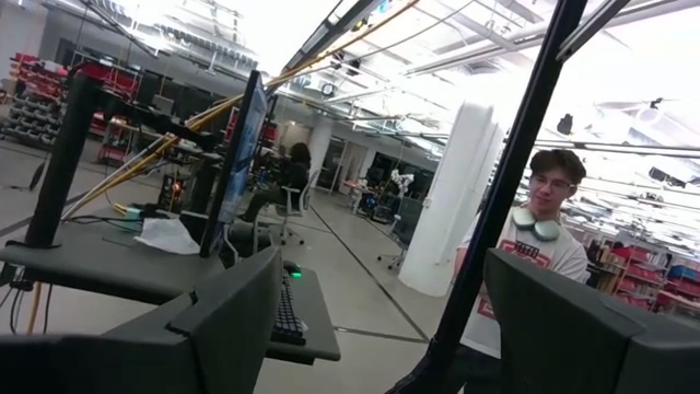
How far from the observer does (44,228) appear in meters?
0.762

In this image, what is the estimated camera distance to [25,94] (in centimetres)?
398.8

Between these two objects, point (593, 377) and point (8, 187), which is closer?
point (593, 377)

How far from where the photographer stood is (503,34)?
3.125 meters

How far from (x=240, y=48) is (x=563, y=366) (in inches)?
211.98

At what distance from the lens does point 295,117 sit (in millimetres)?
5219

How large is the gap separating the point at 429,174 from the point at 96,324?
4.461m

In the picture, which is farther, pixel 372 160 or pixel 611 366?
pixel 372 160

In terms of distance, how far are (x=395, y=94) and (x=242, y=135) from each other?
4.555 meters

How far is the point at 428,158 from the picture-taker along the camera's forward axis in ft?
17.782

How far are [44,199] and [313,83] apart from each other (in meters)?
4.629

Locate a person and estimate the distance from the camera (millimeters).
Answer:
[537,252], 1376 millimeters

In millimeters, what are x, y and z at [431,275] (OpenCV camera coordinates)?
(873, 835, 3948)

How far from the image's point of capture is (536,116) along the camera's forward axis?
21.97 inches

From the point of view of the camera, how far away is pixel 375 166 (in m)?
5.509

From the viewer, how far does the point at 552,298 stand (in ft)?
0.245

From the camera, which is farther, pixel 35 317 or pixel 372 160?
pixel 372 160

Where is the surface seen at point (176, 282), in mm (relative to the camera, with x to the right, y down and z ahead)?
(-414, 193, 825)
